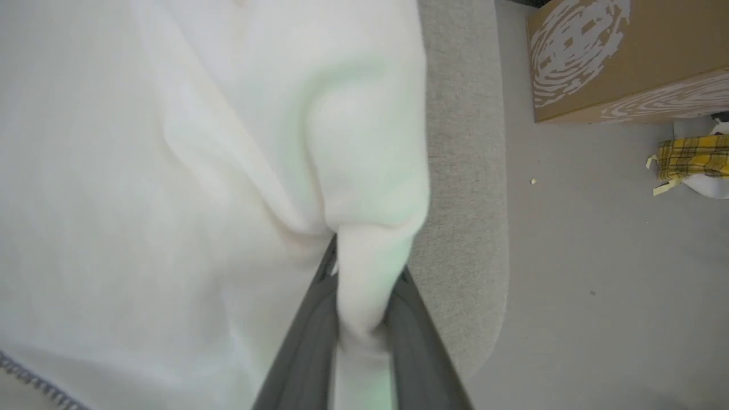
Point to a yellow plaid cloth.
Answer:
(692, 156)

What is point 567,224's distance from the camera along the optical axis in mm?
675

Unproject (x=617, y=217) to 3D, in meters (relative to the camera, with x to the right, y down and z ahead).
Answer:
(0.669, 0.034, 0.720)

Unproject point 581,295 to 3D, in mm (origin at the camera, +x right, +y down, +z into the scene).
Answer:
(536, 224, 676)

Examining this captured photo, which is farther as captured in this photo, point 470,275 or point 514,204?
point 514,204

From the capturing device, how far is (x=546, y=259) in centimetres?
65.7

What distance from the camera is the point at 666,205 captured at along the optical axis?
74.5cm

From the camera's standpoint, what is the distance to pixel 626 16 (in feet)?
1.476

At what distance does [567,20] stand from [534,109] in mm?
179

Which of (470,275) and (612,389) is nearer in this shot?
(470,275)

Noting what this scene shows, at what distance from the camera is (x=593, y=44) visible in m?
0.506

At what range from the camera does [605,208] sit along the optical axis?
713 millimetres

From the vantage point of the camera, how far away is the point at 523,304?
64.1cm

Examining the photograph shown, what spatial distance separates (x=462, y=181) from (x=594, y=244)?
30.53 inches

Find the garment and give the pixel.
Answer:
(170, 170)

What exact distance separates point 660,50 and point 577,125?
0.913 ft

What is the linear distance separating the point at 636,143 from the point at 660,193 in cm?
15.8

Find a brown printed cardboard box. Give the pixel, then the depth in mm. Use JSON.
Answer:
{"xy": [620, 57], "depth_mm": 469}

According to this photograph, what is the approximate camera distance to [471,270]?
0.535 feet

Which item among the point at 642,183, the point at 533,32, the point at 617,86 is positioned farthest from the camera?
the point at 642,183
